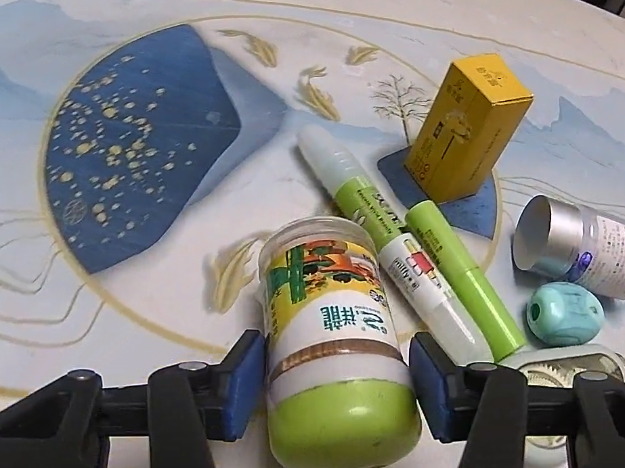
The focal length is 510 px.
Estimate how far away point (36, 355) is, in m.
0.165
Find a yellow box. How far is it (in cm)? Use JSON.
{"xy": [479, 107], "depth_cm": 21.7}
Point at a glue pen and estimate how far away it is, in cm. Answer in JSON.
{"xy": [336, 168], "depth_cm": 24.2}
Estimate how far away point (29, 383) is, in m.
0.158
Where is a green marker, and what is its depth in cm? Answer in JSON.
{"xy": [427, 223], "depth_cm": 23.4}
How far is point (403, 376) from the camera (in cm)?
13.0
